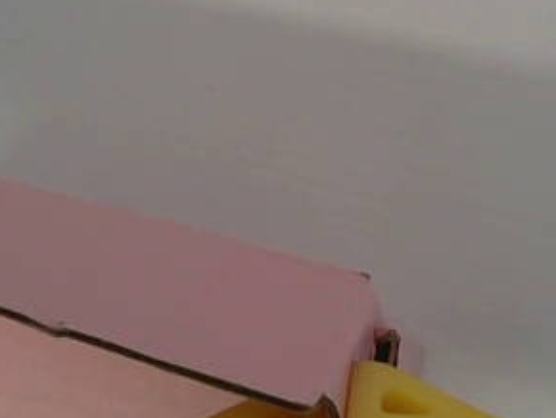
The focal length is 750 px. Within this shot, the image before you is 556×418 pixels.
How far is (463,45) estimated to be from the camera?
0.217 m

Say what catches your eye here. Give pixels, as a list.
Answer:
- box [22, 284]

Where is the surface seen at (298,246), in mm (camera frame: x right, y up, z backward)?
(6, -10, -218)

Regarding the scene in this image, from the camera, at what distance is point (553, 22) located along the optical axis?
212 millimetres

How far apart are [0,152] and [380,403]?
0.637 feet

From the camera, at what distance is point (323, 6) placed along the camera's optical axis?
230mm

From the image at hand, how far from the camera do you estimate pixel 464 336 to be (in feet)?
0.663

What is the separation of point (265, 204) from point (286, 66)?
0.044 m

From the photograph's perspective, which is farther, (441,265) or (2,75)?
(2,75)

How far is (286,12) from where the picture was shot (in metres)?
0.233

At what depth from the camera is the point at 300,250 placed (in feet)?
0.713

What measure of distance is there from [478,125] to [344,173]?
0.041 m

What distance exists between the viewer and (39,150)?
24.3 centimetres

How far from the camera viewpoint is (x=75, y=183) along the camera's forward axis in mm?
238

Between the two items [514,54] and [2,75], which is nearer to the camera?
[514,54]

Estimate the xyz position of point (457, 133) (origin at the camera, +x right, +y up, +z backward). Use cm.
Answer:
(5.2, 2.2, -21.3)

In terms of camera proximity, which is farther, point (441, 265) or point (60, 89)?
point (60, 89)

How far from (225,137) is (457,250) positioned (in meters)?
0.077
